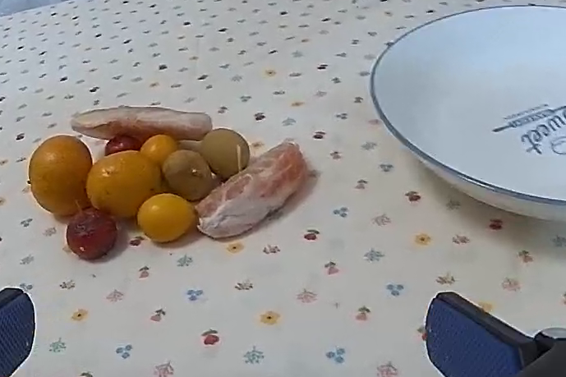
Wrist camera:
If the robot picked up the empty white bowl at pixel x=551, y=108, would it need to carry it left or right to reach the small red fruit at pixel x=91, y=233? left
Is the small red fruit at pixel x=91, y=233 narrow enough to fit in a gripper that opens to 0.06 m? Yes.
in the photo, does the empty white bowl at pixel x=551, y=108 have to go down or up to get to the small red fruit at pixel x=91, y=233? down
